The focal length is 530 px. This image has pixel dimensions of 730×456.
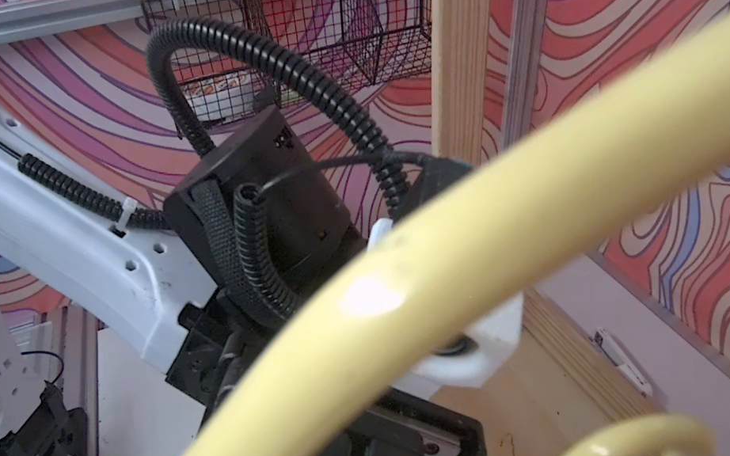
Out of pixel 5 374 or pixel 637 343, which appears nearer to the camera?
pixel 5 374

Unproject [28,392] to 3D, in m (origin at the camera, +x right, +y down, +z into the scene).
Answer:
(-0.302, 0.139, 0.463)

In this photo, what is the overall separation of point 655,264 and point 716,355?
0.444 ft

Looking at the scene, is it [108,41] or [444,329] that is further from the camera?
[108,41]

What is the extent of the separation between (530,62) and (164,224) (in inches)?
28.76

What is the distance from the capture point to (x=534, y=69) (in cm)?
88.0

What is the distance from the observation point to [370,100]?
83.5 cm

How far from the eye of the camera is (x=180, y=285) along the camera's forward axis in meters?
0.277

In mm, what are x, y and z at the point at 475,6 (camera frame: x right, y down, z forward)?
(89, -163, 453)

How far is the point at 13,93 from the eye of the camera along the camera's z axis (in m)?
0.643

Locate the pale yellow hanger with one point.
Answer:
[530, 190]

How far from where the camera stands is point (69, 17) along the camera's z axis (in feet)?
2.034

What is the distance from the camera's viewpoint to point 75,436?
597 millimetres

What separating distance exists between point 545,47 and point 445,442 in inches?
30.47

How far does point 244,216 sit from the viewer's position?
0.669ft

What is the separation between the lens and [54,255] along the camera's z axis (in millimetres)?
280

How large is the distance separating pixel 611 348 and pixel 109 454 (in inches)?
23.42

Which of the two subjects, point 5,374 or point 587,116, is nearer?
point 587,116
